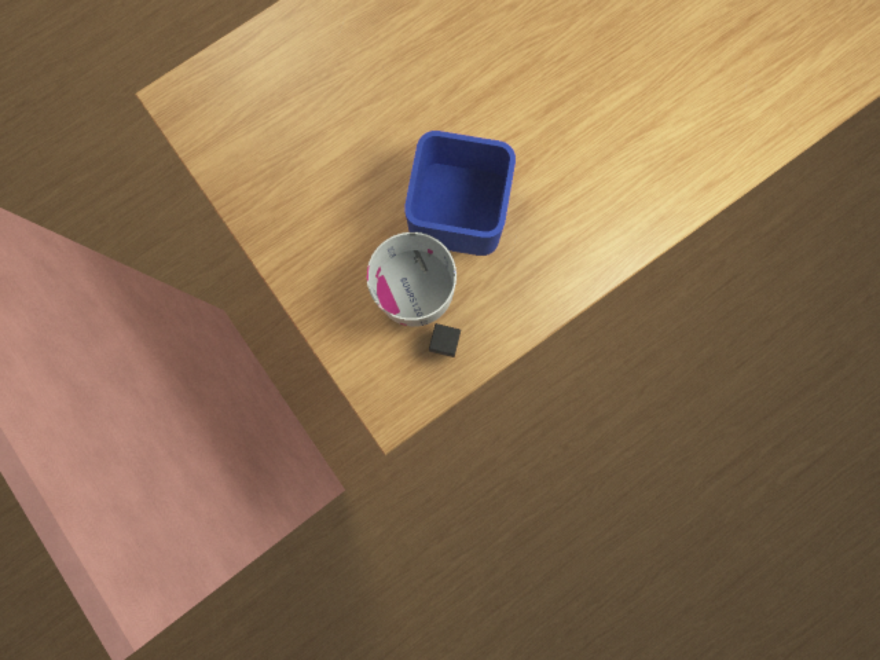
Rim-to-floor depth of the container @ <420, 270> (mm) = 63
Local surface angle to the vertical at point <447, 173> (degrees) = 89
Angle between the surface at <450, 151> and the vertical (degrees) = 0
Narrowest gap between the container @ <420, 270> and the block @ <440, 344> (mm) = 6
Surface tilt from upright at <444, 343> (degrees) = 89
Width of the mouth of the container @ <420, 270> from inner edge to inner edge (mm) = 100
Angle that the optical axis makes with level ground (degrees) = 82
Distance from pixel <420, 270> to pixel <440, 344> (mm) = 105
